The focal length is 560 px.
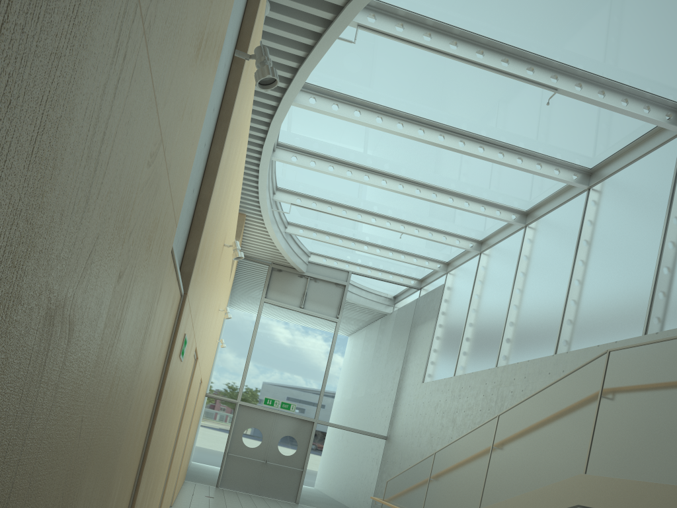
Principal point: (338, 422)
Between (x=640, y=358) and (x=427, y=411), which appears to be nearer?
(x=640, y=358)

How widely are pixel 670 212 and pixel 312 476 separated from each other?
967 cm

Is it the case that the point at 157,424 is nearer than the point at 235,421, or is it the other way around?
the point at 157,424

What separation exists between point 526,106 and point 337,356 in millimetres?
8100

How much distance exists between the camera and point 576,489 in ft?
14.5

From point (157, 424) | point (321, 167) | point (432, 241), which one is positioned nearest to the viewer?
point (157, 424)

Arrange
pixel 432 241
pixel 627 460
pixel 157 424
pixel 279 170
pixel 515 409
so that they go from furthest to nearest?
1. pixel 432 241
2. pixel 279 170
3. pixel 515 409
4. pixel 627 460
5. pixel 157 424

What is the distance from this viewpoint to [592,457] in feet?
14.3

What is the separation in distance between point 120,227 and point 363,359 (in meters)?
13.3

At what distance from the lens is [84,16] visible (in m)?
0.76

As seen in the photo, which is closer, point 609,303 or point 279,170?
point 609,303

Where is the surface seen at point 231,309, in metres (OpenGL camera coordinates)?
(-2.63, 2.76, -13.74)

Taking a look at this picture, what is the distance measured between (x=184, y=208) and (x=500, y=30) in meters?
4.86

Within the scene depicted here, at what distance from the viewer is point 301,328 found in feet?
46.3

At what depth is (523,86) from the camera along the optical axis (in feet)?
21.4

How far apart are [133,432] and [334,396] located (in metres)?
11.8

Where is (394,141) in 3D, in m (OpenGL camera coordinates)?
(0.82, 4.10, -8.21)

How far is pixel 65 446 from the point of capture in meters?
1.22

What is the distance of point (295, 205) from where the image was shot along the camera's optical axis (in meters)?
10.7

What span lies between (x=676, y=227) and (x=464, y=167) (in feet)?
11.3

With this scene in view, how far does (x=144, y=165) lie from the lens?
1.32m

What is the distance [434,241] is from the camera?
37.1 feet

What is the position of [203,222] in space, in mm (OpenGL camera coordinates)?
(-758, 1119, -3150)
